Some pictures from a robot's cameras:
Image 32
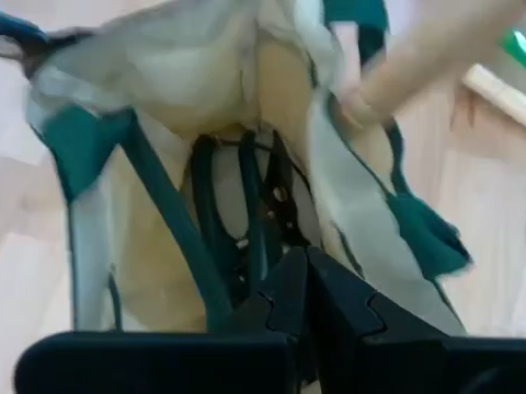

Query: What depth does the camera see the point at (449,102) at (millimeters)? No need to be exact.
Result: The depth is 280mm.
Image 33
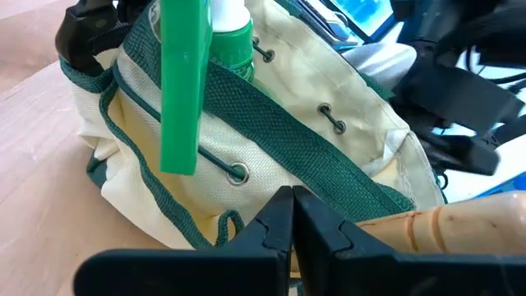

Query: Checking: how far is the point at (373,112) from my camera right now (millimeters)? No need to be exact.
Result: 161mm from the camera.
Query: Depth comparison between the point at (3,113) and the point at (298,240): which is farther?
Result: The point at (3,113) is farther.
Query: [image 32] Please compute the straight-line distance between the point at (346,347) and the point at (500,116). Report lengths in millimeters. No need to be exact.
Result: Estimated: 291mm.
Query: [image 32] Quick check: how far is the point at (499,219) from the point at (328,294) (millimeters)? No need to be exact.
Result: They're about 241mm apart.
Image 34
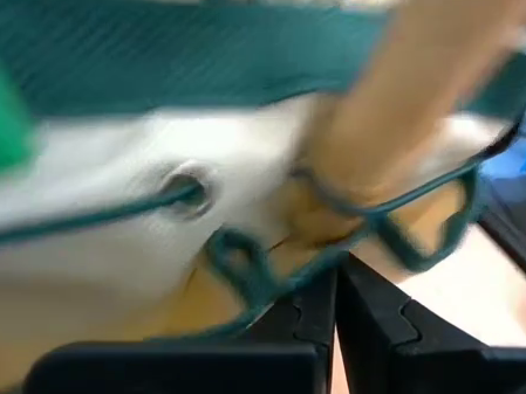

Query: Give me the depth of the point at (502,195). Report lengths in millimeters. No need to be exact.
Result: 703mm.
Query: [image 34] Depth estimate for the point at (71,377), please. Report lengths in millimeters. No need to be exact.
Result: Maybe 37mm.
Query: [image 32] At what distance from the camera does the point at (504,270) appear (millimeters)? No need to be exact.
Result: Maybe 245mm.
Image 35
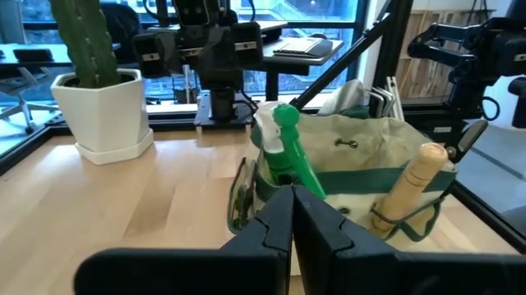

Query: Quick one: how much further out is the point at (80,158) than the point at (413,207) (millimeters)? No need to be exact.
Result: 285mm more distance.
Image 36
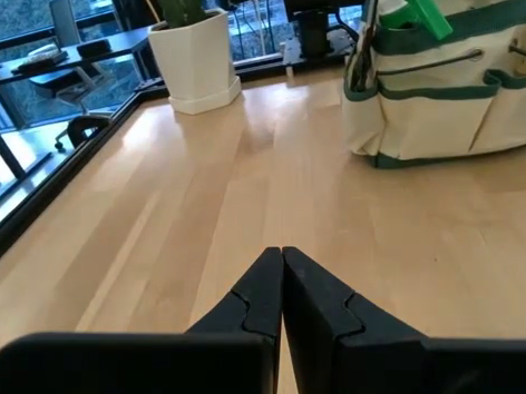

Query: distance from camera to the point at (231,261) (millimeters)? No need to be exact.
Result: It's about 305mm away.
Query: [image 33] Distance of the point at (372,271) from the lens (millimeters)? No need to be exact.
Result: The depth is 41mm.
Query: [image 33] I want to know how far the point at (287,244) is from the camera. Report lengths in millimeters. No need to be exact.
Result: 62mm, roughly.
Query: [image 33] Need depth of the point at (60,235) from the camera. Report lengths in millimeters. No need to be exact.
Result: The depth is 149mm.
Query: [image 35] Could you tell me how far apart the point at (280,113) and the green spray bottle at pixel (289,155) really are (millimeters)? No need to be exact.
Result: About 36mm apart.
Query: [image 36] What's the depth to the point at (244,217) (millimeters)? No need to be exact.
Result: Somewhere near 353mm.
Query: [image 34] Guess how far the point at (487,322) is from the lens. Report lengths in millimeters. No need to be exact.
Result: I'd say 207mm.
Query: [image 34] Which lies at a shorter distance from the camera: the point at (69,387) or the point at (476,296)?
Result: Should be the point at (69,387).
